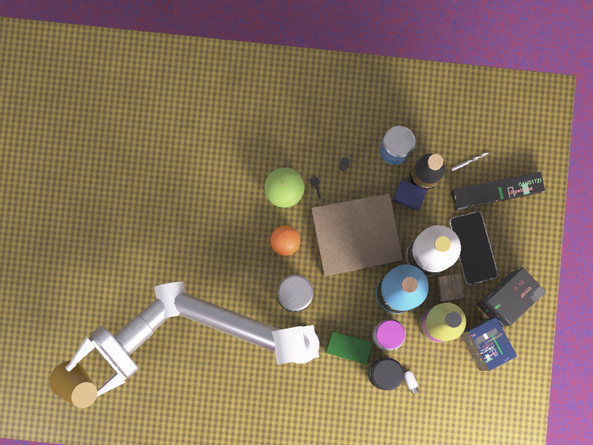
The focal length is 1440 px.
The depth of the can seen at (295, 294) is 2.94 metres.
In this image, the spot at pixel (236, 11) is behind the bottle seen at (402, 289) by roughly 1.23 metres.
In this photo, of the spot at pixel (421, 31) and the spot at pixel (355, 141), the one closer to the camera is the spot at pixel (355, 141).
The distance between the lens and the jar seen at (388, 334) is 2.95 metres.
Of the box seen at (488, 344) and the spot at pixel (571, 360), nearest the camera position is the box seen at (488, 344).
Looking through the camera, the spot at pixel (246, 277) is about 3.06 metres away.
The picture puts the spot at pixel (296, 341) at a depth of 2.77 metres.
